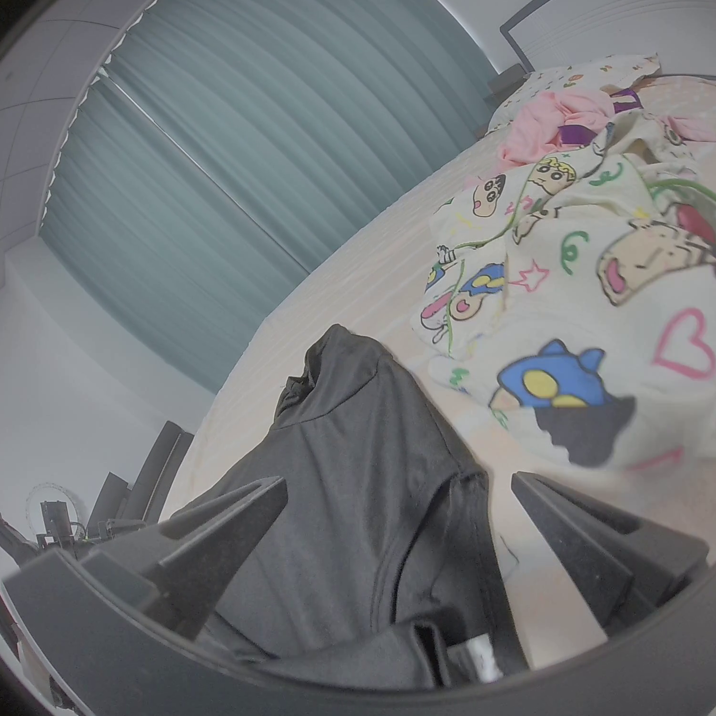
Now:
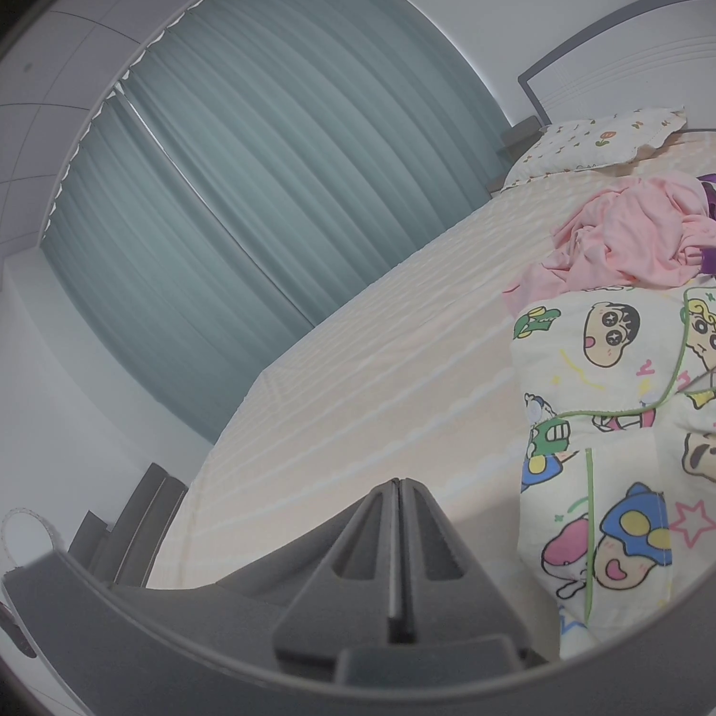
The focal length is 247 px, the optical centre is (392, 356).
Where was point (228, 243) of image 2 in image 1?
[224, 201]
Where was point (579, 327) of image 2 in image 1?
[470, 196]
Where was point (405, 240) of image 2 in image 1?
[394, 185]
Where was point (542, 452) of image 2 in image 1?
[436, 270]
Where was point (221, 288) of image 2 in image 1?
[220, 246]
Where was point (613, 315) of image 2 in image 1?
[490, 182]
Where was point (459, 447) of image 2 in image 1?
[400, 303]
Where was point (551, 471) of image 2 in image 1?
[438, 276]
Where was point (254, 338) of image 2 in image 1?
[255, 290]
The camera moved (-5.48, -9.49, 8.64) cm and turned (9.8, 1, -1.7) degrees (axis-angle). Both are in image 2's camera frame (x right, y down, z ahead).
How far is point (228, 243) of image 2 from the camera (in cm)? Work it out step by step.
Same point in image 1: (224, 201)
Lens distortion: too large to triangulate
Depth ≈ 121.1 cm
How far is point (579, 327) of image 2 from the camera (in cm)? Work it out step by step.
Same point in image 1: (470, 196)
Lens distortion: too large to triangulate
Depth ≈ 14.8 cm
